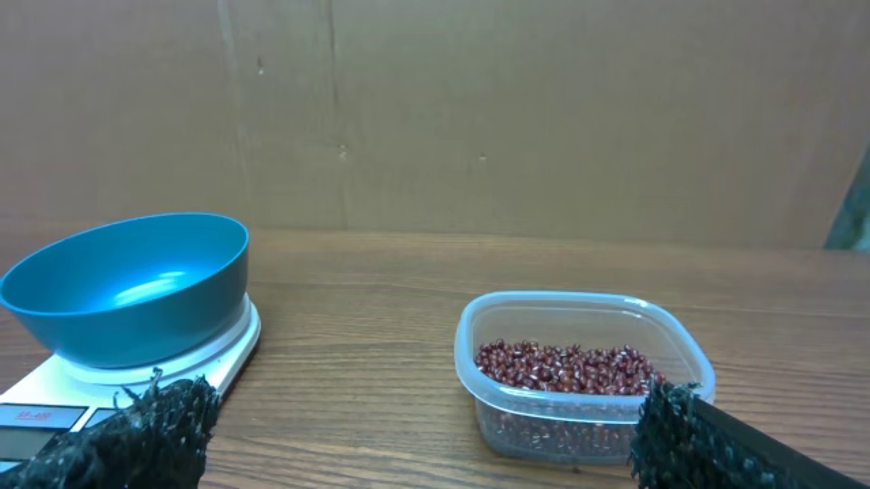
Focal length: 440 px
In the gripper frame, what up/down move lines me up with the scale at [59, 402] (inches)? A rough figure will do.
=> Down 6 inches.
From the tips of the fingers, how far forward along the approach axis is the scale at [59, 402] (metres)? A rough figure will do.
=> About 0.16 metres.
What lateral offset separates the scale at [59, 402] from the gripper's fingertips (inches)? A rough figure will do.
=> Left 10 inches.
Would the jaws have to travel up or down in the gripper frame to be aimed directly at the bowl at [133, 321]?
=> Down.
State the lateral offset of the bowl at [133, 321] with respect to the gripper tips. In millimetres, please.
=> Left 198 millimetres.
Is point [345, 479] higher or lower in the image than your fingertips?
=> Lower.
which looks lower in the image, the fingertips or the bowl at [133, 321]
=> The fingertips.
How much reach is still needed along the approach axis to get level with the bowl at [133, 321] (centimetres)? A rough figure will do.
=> About 17 centimetres.
